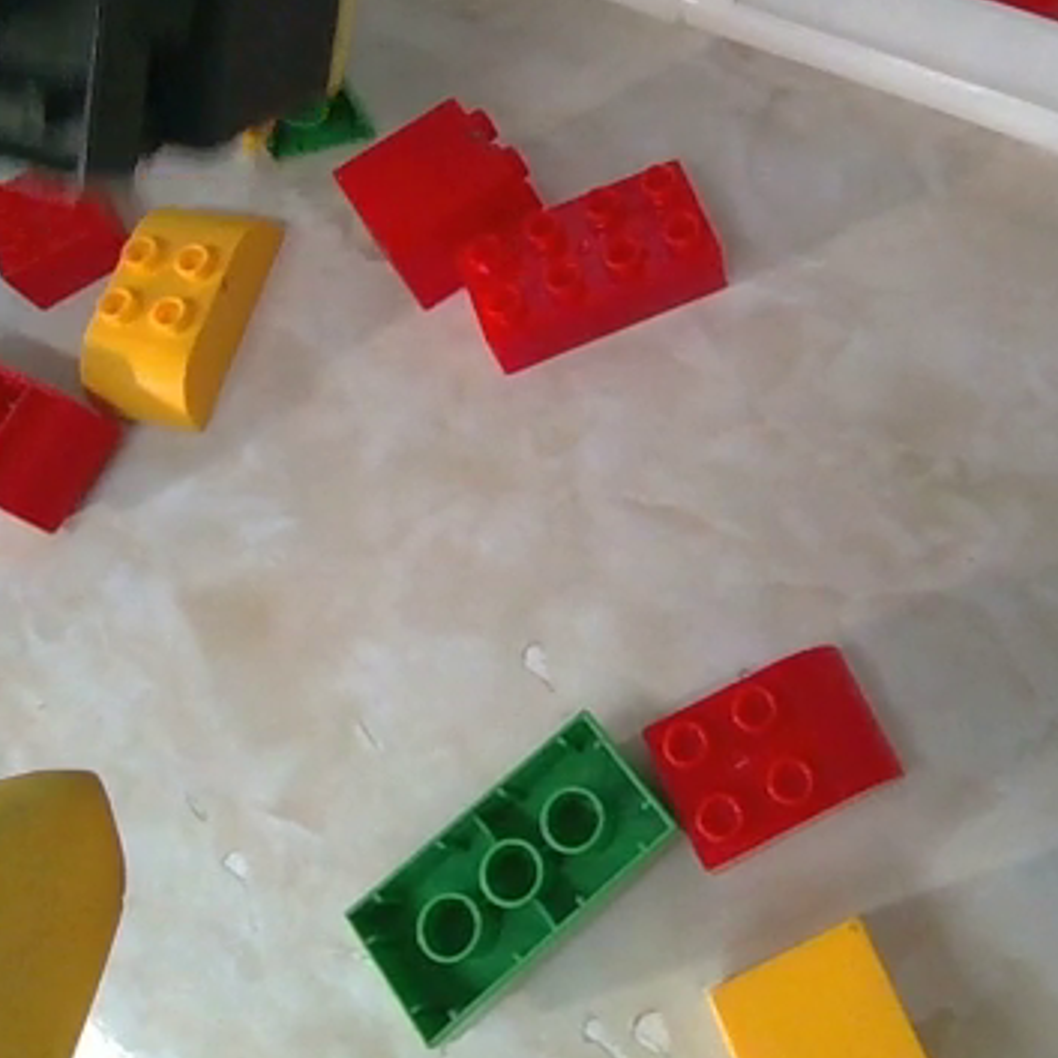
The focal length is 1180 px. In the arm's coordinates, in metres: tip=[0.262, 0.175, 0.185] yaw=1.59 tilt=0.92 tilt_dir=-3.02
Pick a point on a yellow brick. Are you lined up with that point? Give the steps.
Yellow brick: at (810, 1023)
Going straight down, the gripper lands at: (784, 918)
Offset right in the image ≈ 0.005 m
Offset up in the image ≈ -0.019 m
Image right, in the arm's axes = (cos(yaw), sin(yaw)) = (cos(1.59), sin(1.59)) = (-0.019, 1.000)
Image up, in the arm's axes = (-sin(yaw), cos(yaw)) = (-1.000, -0.019)
Move = offset right × image right + offset up × image up = 0.005 × (-0.019, 1.000) + (-0.019) × (-1.000, -0.019) = (0.019, 0.005) m
Target = tip + move = (0.262, 0.175) + (0.019, 0.005) = (0.281, 0.180) m
Distance to move = √(0.019² + 0.005²) = 0.01965 m
Lined up (within 0.02 m)? 0.01965 < 0.02, so yes
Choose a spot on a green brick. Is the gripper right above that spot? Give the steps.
Green brick: at (558, 837)
Going straight down, the gripper lands at: (784, 918)
Offset right in the image ≈ -0.046 m
Offset up in the image ≈ 0.015 m
Image right, in the arm's axes = (cos(yaw), sin(yaw)) = (cos(1.59), sin(1.59)) = (-0.019, 1.000)
Image up, in the arm's axes = (-sin(yaw), cos(yaw)) = (-1.000, -0.019)
Move = offset right × image right + offset up × image up = -0.046 × (-0.019, 1.000) + 0.015 × (-1.000, -0.019) = (-0.014, -0.046) m
Target = tip + move = (0.262, 0.175) + (-0.014, -0.046) = (0.248, 0.129) m
Distance to move = √((-0.014)² + (-0.046)²) = 0.048 m
Lined up (within 0.02 m)? 0.048 ≥ 0.02, so no
